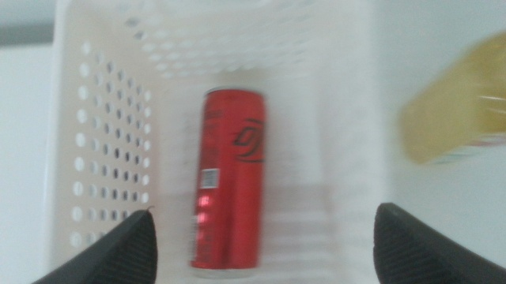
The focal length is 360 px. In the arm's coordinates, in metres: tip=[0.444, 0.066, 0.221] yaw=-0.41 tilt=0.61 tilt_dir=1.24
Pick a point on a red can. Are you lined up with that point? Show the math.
Red can: at (231, 166)
Spot straight below the gripper: (275, 225)
Offset right in the picture ≈ -0.030 m
Offset up in the picture ≈ 0.043 m
Picture right, in the arm's axes = (cos(yaw), sin(yaw)) = (cos(-0.41), sin(-0.41)) = (0.917, -0.399)
Picture up, in the arm's axes = (-sin(yaw), cos(yaw)) = (0.399, 0.917)
Move = offset right · picture right + offset up · picture up = -0.030 · (0.917, -0.399) + 0.043 · (0.399, 0.917) = (-0.010, 0.051) m
New position = tip + move = (0.444, 0.066) + (-0.010, 0.051) = (0.434, 0.117) m
Length of the move = √((-0.010)² + 0.051²) = 0.052 m
Lined up (within 0.02 m)? 0.052 ≥ 0.02, so no
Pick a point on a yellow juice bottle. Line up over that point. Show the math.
Yellow juice bottle: at (454, 117)
Spot straight below the gripper: (275, 225)
Offset right in the picture ≈ 0.118 m
Offset up in the picture ≈ 0.064 m
Picture right, in the arm's axes = (cos(yaw), sin(yaw)) = (cos(-0.41), sin(-0.41)) = (0.917, -0.399)
Picture up, in the arm's axes = (-sin(yaw), cos(yaw)) = (0.399, 0.917)
Move = offset right · picture right + offset up · picture up = 0.118 · (0.917, -0.399) + 0.064 · (0.399, 0.917) = (0.134, 0.012) m
New position = tip + move = (0.444, 0.066) + (0.134, 0.012) = (0.578, 0.078) m
Length of the move = √(0.134² + 0.012²) = 0.135 m
Lined up before moving (within 0.02 m)? 0.135 ≥ 0.02, so no
